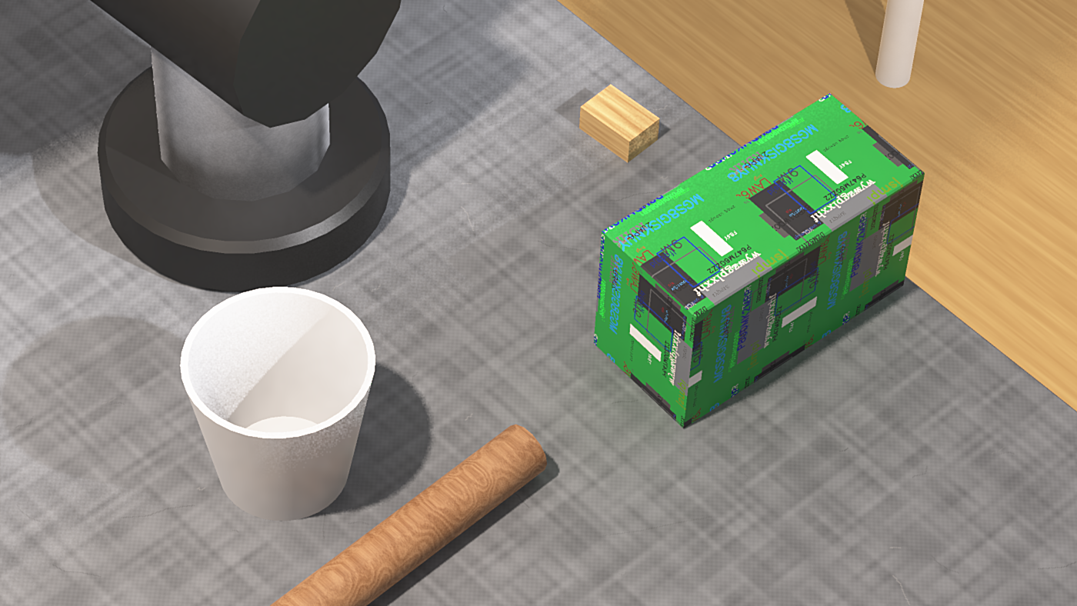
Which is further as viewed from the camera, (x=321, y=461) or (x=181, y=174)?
(x=181, y=174)

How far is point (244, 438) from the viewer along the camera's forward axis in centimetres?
128.8

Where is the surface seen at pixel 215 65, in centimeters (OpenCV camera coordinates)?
(-13.9, -10.2, 131.4)

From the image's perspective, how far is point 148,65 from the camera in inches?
60.13

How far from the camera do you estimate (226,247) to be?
1.409 m

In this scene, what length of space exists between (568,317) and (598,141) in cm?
11.4

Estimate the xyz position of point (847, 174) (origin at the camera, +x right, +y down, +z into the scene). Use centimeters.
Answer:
(14.0, -5.8, 138.5)

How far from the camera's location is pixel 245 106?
52.25 inches

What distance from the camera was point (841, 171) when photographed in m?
1.386

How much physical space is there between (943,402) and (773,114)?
1.038 meters

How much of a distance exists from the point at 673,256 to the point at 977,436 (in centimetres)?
16.8

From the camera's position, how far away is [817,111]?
4.625ft

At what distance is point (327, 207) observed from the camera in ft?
4.671

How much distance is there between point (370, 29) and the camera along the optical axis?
1369 millimetres

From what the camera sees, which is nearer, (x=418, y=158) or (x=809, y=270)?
(x=809, y=270)

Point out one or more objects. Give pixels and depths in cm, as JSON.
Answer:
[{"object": "cup", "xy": [279, 388], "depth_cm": 137.2}, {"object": "box", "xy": [755, 258], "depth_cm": 135.1}]

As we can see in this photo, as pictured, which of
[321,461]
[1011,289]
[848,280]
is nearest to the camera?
[321,461]

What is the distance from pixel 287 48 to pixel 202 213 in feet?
0.409
